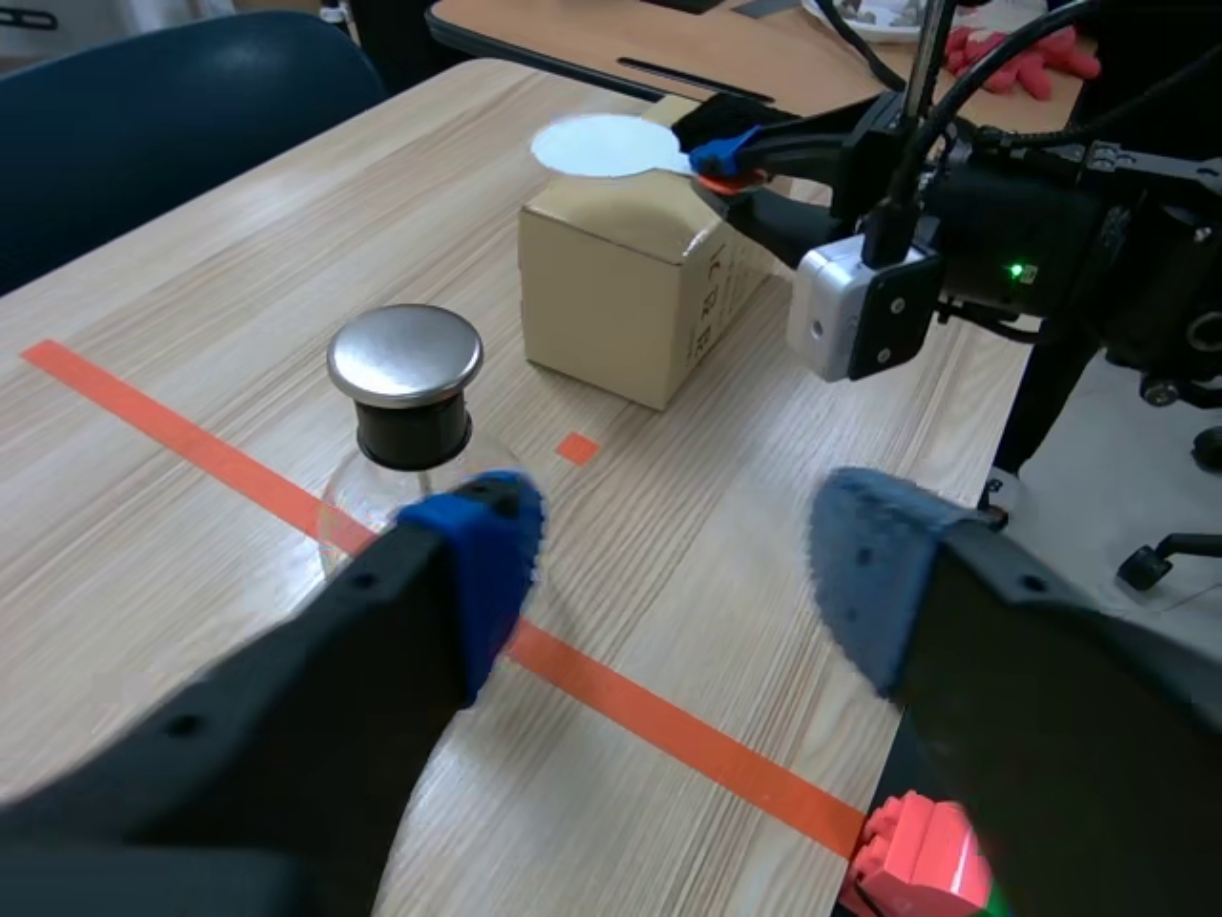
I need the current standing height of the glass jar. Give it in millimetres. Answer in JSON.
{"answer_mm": 153}
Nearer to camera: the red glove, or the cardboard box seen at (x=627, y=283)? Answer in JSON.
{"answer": "cardboard box"}
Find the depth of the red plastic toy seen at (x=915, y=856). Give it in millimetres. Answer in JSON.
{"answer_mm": 262}
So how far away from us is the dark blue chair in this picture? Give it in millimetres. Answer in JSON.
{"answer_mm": 546}
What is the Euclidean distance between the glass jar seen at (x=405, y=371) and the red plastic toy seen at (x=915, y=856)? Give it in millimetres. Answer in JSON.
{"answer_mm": 241}
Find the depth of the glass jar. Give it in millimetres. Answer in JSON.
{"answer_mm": 236}
